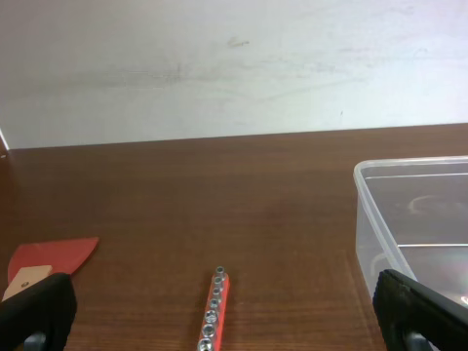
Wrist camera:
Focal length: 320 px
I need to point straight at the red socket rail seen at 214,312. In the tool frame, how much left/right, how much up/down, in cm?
left 1.0cm, then down 14.4cm
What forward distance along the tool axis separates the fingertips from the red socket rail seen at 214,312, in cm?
11.4cm
